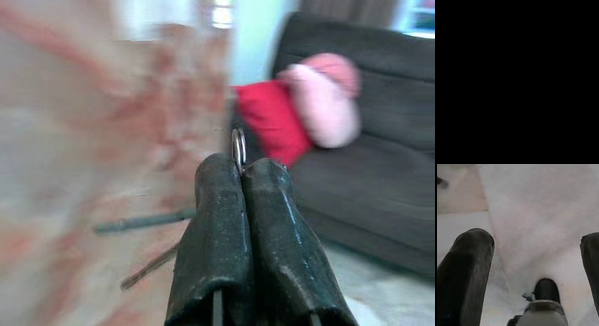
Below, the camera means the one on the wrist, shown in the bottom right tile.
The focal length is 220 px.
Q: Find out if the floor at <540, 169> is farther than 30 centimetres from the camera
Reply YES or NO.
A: YES
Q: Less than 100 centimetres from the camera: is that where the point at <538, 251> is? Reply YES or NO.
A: YES
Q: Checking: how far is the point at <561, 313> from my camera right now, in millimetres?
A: The point at <561, 313> sits about 459 millimetres away.
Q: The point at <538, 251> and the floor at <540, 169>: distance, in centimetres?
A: It's about 24.2 centimetres.
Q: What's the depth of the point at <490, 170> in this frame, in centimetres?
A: Close to 65.5 centimetres.
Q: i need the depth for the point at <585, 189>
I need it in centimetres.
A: I'd say 62.8 centimetres.
